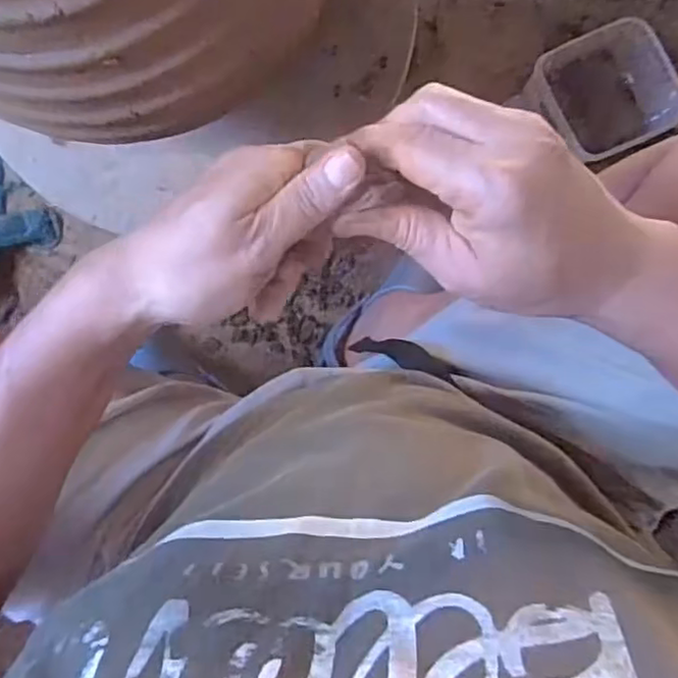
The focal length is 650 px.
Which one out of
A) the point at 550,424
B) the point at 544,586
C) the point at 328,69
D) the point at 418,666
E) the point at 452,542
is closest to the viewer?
the point at 418,666

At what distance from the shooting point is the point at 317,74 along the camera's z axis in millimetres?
535

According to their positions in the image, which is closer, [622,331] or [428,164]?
[428,164]

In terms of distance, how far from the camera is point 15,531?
0.337 meters

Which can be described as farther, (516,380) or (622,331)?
(516,380)

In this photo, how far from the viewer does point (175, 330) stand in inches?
31.85

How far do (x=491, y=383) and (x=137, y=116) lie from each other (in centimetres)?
31.9

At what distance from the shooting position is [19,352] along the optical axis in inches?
11.52

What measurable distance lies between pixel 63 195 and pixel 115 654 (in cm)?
41.8

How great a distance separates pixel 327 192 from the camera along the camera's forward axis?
283 millimetres

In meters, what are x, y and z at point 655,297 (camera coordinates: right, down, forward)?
(0.139, -0.021, 0.302)

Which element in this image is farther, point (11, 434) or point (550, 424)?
point (550, 424)

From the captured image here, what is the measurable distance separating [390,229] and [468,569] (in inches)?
5.62

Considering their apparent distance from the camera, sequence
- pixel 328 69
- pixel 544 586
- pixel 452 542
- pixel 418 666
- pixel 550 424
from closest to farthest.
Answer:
pixel 418 666
pixel 544 586
pixel 452 542
pixel 550 424
pixel 328 69

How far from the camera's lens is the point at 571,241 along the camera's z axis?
28.4 centimetres

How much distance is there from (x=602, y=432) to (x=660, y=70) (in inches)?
17.81

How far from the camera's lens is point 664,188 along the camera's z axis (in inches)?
17.88

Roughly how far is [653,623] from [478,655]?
0.208ft

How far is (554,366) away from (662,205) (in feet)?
0.435

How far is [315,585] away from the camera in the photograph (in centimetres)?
27.0

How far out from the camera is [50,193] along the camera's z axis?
0.540m

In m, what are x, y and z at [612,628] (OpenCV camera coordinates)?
(0.089, 0.093, 0.239)

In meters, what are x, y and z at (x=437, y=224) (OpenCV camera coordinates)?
(0.044, -0.054, 0.297)
